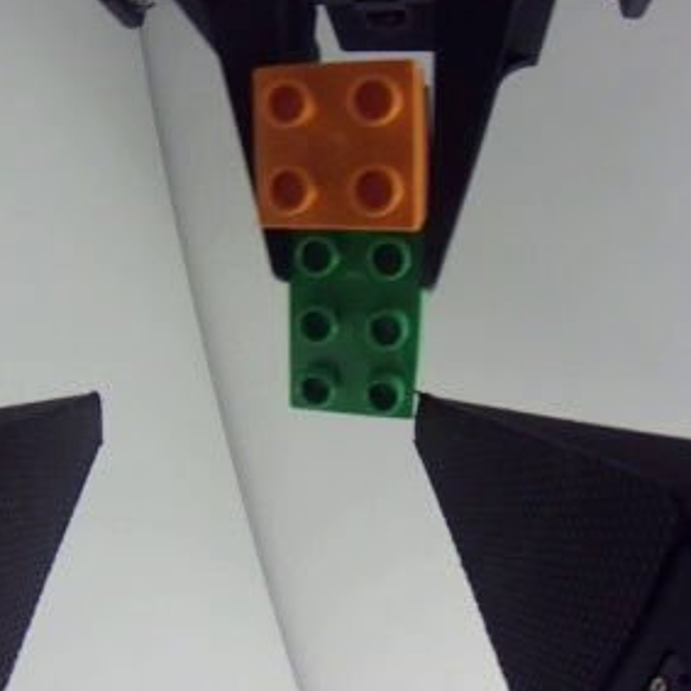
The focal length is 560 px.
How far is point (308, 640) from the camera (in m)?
0.63
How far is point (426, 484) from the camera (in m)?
0.63
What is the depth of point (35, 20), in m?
0.45
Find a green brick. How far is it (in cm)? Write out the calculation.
Pixel: (355, 347)
Edges: (291, 321), (420, 328)
Size in pixels = √((420 - 291)² + (328 - 321)²) = 129 px
Real size ≈ 3.0 cm
Distance = focal length × real size / size in pixels = 560 × 3.0 / 129 = 13.0 cm
